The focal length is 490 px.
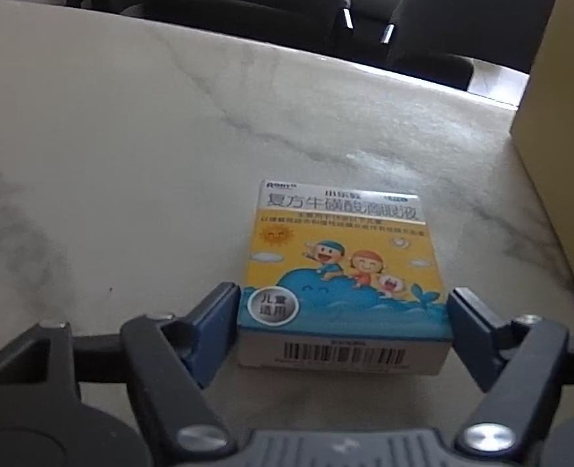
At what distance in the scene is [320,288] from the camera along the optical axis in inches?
5.47

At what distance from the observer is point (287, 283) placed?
0.140 meters

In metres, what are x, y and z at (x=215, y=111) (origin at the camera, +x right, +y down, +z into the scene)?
(-0.045, -0.074, 0.294)

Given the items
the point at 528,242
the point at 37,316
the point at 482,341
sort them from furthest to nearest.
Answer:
the point at 528,242 → the point at 37,316 → the point at 482,341

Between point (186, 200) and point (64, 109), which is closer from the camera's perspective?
point (186, 200)

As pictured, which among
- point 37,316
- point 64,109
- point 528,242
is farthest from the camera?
point 64,109

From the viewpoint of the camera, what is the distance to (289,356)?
0.437 feet

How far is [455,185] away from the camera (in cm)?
27.0

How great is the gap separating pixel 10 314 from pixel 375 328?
137mm

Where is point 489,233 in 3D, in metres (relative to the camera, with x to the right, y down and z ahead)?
(0.105, 0.001, 0.242)

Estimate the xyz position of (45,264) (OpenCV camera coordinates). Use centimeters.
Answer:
(-10.2, 1.5, 18.9)

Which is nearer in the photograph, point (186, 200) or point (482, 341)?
point (482, 341)

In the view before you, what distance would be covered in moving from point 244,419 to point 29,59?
31.1 cm

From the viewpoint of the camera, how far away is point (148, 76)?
0.319 metres

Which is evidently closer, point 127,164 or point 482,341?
point 482,341

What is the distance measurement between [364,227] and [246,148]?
0.127 m

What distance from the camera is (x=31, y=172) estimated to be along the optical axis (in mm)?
229

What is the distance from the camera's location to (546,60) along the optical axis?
0.263 metres

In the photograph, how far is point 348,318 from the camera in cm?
13.1

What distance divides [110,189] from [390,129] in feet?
0.586

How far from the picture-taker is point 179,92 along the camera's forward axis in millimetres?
308

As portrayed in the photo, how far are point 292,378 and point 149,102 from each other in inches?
7.93

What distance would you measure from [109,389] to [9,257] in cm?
8.8
